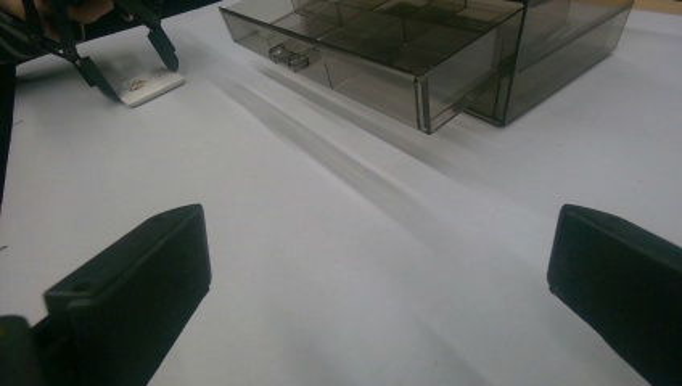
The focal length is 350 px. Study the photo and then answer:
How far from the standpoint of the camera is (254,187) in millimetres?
210

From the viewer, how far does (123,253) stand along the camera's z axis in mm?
64

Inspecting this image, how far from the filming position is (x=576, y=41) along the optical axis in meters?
0.217

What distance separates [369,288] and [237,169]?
0.401ft

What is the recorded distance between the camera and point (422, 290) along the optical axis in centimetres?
14.6

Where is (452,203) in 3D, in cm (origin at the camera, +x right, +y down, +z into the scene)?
(5.7, 0.6, 17.8)

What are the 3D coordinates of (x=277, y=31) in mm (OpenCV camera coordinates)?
(-41, -106, 228)

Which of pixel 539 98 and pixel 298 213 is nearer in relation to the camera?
pixel 298 213

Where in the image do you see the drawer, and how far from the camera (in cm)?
(354, 55), 17.7 cm

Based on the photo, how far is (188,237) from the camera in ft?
0.253

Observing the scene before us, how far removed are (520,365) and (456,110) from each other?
0.117m

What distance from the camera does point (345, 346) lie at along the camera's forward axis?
0.133 m

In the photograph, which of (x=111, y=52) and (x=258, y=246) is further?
(x=111, y=52)

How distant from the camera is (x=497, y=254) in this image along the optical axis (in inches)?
6.00

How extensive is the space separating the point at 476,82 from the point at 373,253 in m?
0.103

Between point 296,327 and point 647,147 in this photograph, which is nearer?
point 296,327

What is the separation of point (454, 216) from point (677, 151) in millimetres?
125

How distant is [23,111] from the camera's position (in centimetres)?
34.3
